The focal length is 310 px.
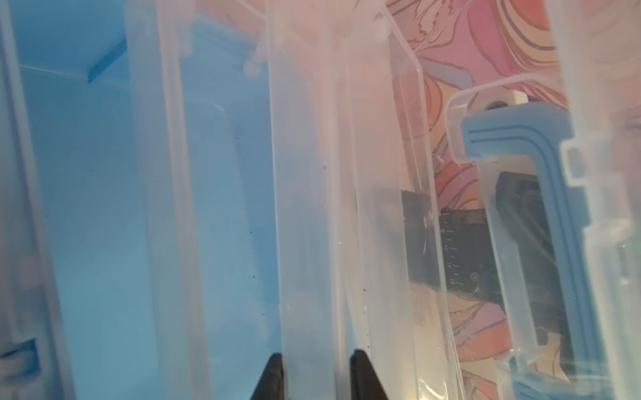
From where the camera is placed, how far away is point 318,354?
82 mm

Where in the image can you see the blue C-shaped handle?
(507, 132)

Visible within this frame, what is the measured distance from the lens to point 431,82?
52.9 cm

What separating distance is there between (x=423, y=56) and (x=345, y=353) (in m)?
0.546

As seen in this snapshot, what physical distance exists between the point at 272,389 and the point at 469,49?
0.544 meters

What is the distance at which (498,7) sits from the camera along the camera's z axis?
45.7 cm

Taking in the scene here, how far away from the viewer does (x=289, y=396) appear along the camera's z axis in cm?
8.3

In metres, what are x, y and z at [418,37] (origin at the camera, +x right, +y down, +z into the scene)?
(0.164, -0.256, 0.529)

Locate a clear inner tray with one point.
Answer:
[309, 162]

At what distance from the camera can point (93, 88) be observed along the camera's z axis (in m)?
0.145

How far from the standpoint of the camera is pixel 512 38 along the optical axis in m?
0.454

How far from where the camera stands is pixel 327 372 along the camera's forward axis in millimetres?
81

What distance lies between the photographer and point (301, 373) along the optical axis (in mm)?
83

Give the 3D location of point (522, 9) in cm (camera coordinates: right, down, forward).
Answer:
(28.3, -25.0, 44.1)
